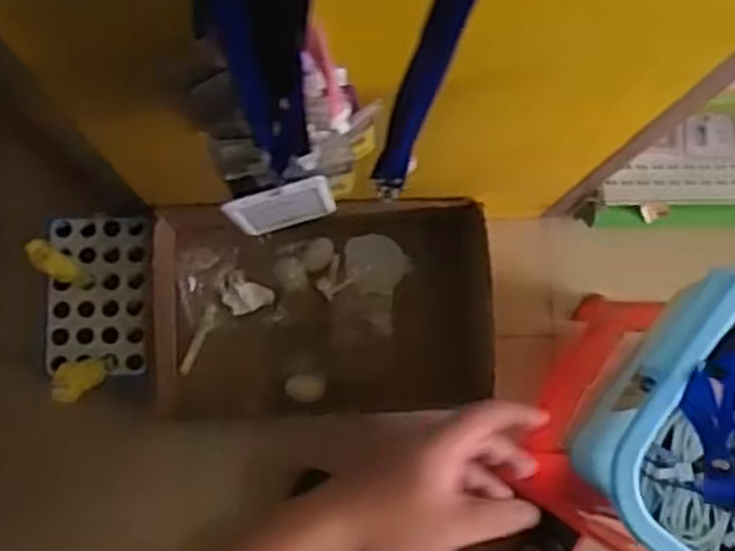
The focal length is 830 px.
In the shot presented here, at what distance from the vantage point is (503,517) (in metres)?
0.467

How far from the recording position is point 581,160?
1.184 meters

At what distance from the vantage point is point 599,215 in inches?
52.61

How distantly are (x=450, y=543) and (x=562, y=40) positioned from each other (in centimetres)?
78.1

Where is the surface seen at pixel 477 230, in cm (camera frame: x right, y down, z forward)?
(16.9, -7.0, 127.3)

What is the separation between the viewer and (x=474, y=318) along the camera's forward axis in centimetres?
129.3

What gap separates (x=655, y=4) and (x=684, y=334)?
1.631 feet

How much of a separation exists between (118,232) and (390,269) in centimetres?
44.1

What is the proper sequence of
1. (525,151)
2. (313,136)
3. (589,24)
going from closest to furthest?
(313,136), (589,24), (525,151)

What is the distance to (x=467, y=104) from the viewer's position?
1.149 meters

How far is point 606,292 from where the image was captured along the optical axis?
1.425 metres

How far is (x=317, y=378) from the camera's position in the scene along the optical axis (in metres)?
1.374

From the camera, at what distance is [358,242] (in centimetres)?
142.8

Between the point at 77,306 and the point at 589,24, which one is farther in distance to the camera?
the point at 77,306

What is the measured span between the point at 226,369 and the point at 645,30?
0.818m

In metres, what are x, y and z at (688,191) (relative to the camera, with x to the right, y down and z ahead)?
(0.512, -0.135, 1.313)

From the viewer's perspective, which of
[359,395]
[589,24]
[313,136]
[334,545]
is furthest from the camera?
[359,395]

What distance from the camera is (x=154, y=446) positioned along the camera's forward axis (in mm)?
1419

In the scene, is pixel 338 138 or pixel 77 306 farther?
pixel 77 306

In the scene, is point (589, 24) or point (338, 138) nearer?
point (338, 138)

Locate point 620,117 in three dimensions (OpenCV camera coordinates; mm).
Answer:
(343, -214, 1116)

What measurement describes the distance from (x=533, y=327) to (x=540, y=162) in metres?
0.346

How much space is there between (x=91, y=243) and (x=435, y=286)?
548 millimetres
